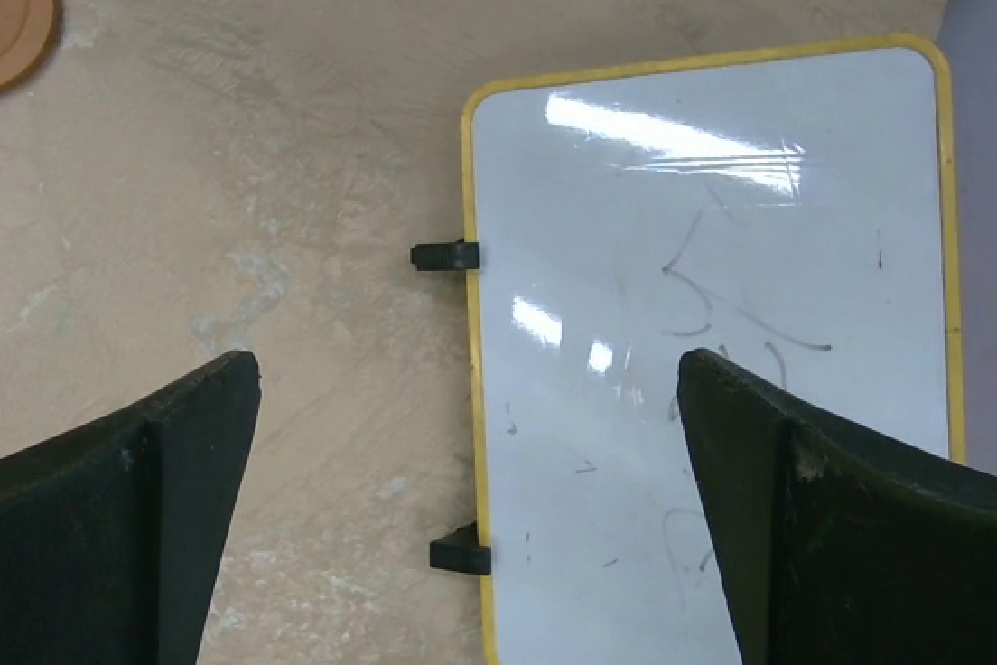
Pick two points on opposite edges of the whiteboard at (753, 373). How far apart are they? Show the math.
Real size ≈ 20.8 cm
Endpoints: (475, 386), (954, 364)
Size in the image = sqrt((954 - 475)^2 + (386 - 364)^2) = 480 px
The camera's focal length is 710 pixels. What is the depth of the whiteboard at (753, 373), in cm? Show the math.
Depth = focal length * real size / size in the image = 710 * 20.8 / 480 = 30.8 cm
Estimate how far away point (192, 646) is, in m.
0.116
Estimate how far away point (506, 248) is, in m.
0.343
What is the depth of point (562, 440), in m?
0.338
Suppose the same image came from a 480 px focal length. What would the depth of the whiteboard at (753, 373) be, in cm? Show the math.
Depth = focal length * real size / size in the image = 480 * 20.8 / 480 = 20.8 cm
